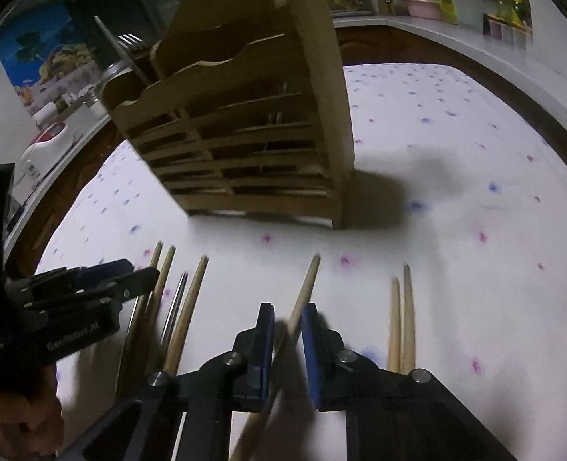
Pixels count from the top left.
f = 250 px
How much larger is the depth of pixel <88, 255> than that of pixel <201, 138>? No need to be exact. 10 cm
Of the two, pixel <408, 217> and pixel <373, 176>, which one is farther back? Pixel <373, 176>
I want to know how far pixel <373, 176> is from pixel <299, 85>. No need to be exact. 11 cm
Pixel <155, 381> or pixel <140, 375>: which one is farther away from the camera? Pixel <140, 375>
